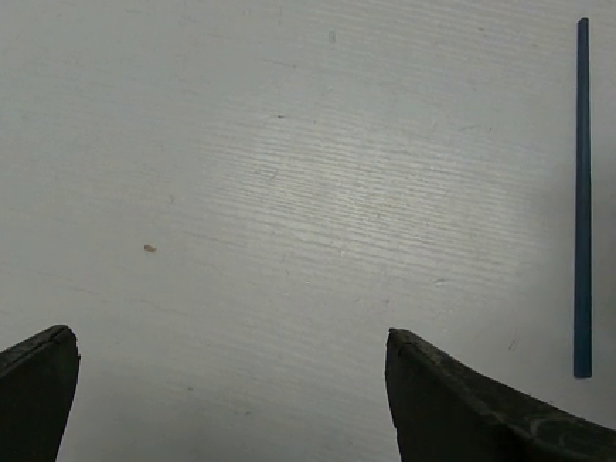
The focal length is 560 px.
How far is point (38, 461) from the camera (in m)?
0.124
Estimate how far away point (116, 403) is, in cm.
30.7
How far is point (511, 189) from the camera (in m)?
0.291
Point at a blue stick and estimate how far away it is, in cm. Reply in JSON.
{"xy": [581, 203], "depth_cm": 28.6}
